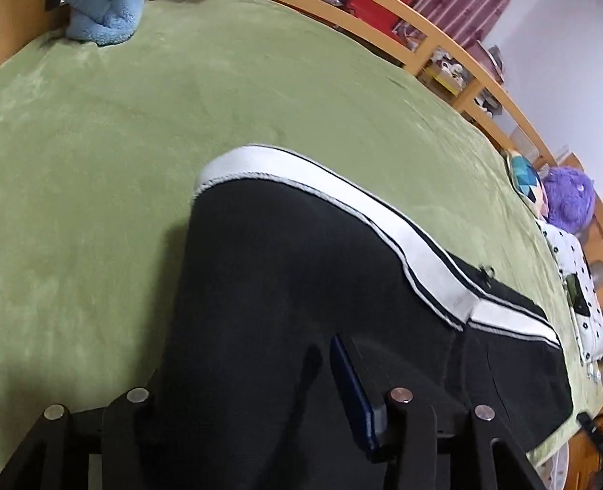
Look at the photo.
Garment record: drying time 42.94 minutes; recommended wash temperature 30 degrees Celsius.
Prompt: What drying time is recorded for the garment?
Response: The recorded drying time for the garment is 42.94 minutes.

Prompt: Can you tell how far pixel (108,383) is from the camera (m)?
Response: Around 0.127 m.

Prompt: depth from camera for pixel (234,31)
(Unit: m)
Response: Around 0.492 m.

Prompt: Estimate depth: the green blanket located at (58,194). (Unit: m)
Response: Around 0.165 m.

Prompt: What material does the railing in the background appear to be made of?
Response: Light-coloured wood

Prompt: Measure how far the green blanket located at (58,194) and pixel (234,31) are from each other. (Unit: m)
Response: Around 0.527 m.

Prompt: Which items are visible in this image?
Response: The image shows a black garment with white stripes, a green bed covering, a wooden railing, a purple plush-looking item, a fluffy blue item, a spotted white fabric and dark gripper fingers.

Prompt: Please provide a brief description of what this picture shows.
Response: A black garment with white stripes lies on a green-covered bed, with dark gripper fingers at the bottom edge and soft items and wooden railing in the background.

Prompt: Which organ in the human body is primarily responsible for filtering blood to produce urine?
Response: The kidney

